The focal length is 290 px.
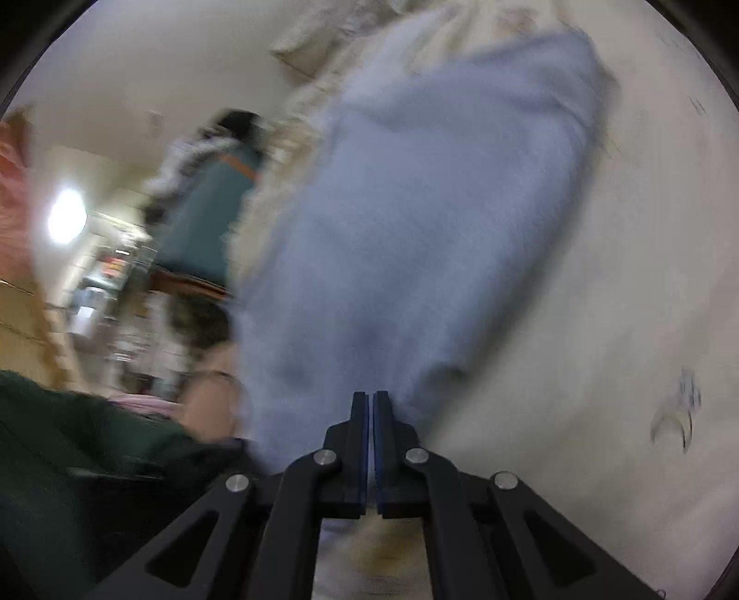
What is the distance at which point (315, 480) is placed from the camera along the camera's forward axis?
6.7cm

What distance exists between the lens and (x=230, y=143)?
70.1cm

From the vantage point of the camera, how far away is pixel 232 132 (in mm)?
715

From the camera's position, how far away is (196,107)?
1.014 m

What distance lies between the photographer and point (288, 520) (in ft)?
0.170

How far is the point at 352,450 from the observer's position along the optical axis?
0.273 ft

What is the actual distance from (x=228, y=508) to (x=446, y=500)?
55 millimetres

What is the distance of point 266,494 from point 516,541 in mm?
65

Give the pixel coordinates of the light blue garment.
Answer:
(415,207)

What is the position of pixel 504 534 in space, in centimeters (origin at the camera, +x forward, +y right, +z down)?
(4.9, 3.3, 5.2)

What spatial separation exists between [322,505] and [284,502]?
0.011 m

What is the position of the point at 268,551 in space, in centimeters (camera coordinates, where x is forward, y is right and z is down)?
(4.2, -2.1, 4.9)

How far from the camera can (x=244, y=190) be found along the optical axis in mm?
636

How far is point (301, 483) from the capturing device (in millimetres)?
65
